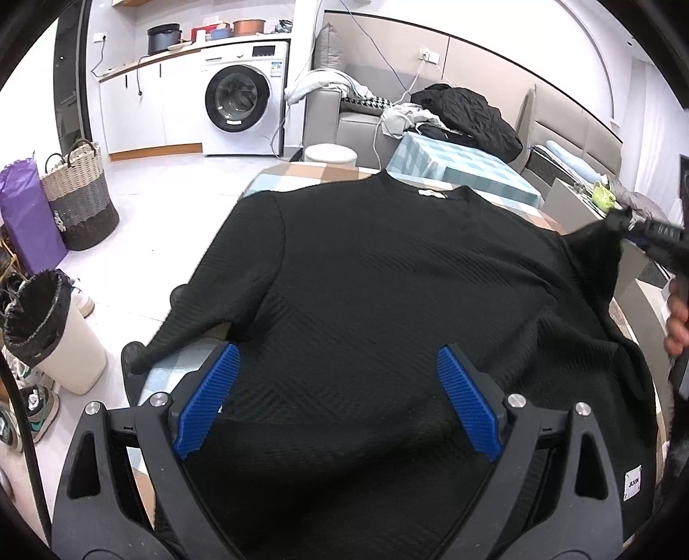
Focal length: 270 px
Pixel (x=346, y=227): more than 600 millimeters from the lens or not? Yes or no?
No
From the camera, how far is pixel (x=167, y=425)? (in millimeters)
58
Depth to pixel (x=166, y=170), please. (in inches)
71.0
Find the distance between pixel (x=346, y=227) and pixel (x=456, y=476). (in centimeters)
33.9
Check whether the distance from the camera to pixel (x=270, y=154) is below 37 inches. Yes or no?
No
